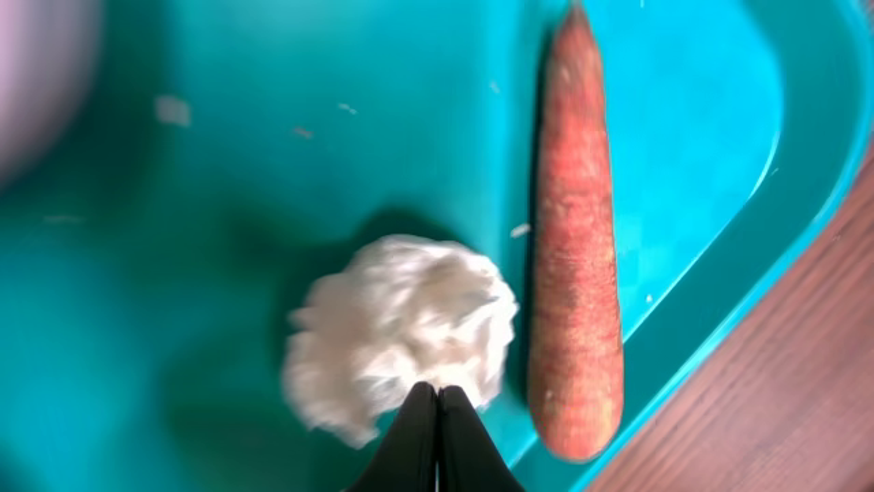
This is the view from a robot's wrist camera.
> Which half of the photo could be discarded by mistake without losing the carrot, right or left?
left
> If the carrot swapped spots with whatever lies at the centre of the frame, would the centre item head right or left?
right
